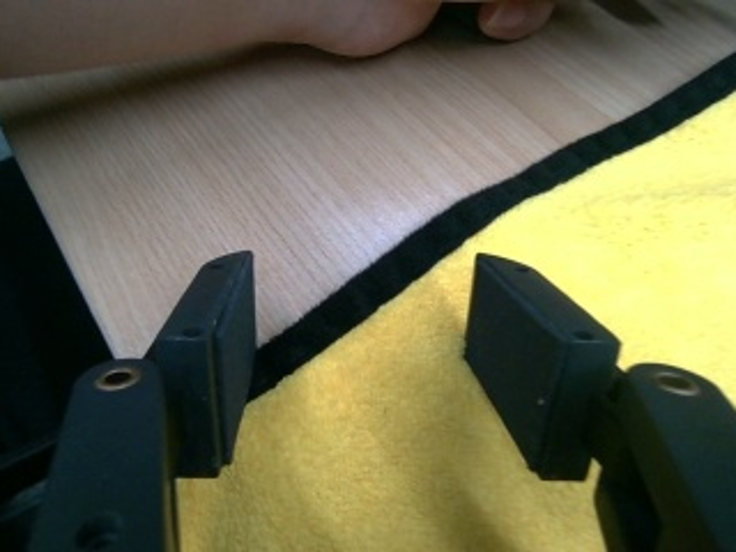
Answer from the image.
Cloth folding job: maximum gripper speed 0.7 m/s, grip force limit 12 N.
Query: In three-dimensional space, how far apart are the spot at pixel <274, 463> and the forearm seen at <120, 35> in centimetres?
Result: I'd say 12.0 centimetres.
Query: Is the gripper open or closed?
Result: It is open.
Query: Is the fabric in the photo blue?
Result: No, the fabric is yellow with a black edge.
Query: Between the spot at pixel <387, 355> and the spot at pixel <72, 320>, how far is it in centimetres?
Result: That's roughly 12.2 centimetres.
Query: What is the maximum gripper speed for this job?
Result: 0.7 m/s
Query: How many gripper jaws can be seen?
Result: Two gripper jaws can be seen.
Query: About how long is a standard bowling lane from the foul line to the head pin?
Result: About 18 metres (60 feet)
